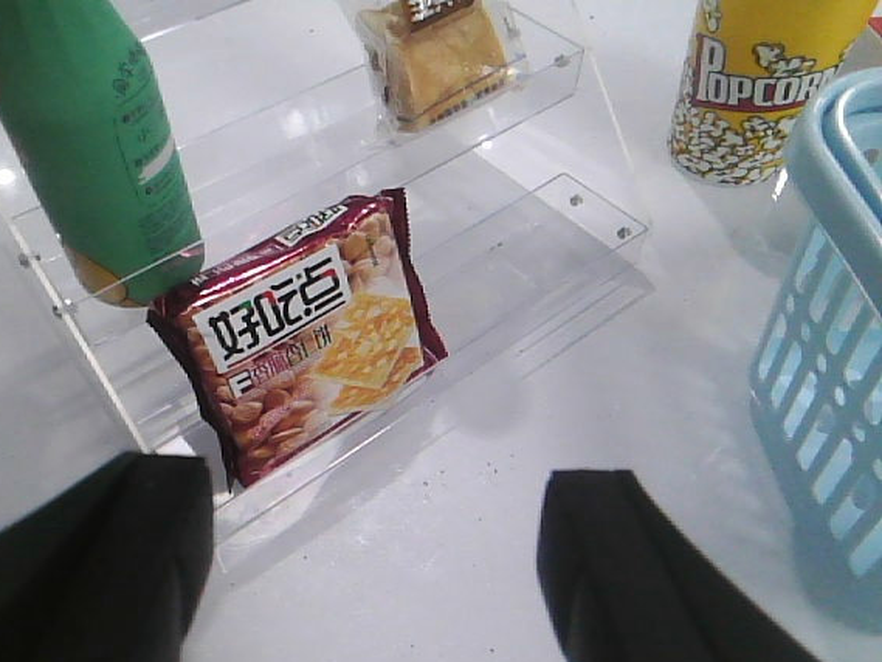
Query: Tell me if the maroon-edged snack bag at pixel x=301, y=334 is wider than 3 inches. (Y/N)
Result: Y
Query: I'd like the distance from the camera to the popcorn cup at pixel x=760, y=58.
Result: 19.4 inches or so.
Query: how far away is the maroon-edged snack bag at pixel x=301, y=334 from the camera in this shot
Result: The depth is 15.1 inches.
